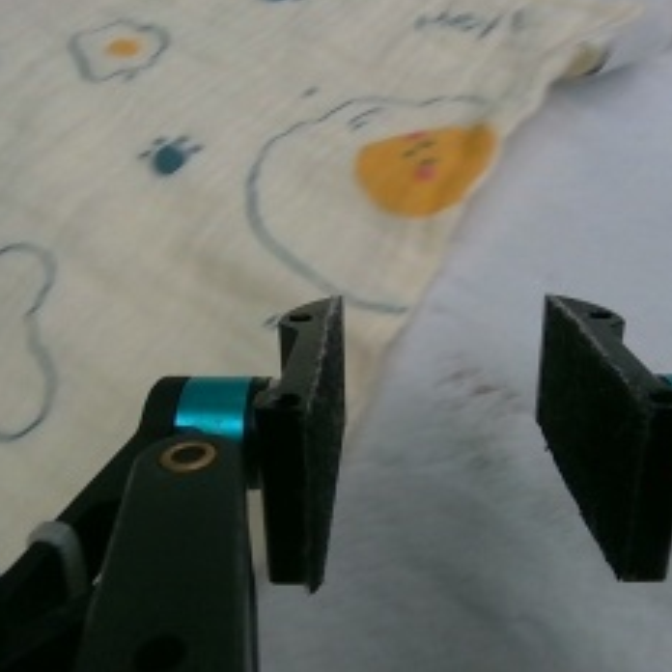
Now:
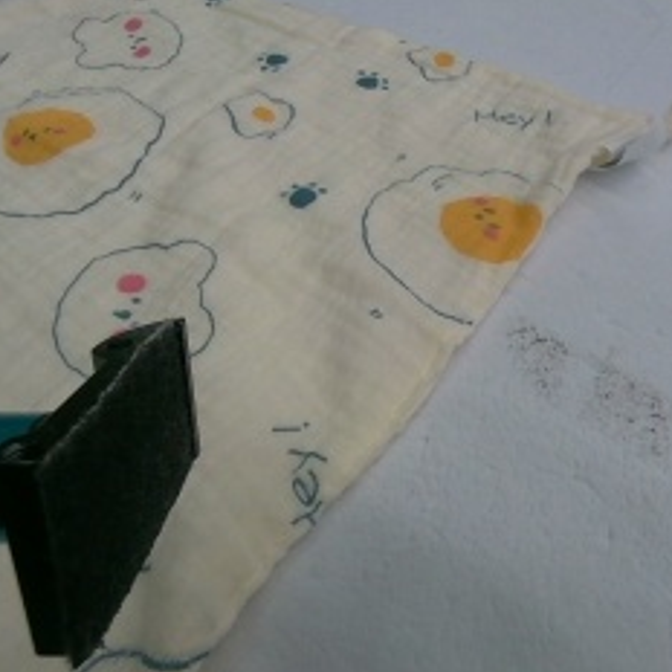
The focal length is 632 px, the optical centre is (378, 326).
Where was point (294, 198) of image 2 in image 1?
[158, 161]
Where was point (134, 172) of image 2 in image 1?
out of view
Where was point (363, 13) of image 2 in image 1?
out of view
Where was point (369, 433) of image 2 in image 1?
hidden
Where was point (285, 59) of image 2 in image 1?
out of view
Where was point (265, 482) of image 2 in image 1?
hidden
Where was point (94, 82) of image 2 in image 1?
out of view
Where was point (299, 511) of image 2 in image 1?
hidden
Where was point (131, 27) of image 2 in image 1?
out of view
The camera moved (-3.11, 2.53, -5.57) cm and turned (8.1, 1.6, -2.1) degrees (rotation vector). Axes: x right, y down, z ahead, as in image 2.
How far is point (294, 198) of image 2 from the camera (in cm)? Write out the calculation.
Match in image 1: (158, 161)
Lens distortion: small
With the camera's turn undone = (158, 161) rotated by (-8.1, -1.6, 2.1) degrees = (149, 244)
Disparity in x = 149 - 294 = -145 px
Pixels from centre = 149 - 378 = -229 px
Depth = (focal length · move right - pixels from centre · move ahead) / disparity = (632 · (-3.11) - (-229) · (-5.57)) / (-145) = (-1965.52 - 1275.53) / (-145) = -3241.05 / (-145) = 22.4 cm
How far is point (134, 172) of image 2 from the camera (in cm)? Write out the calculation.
Match in image 1: out of view, so can't triangulate
Depth ≈ 22.8 cm
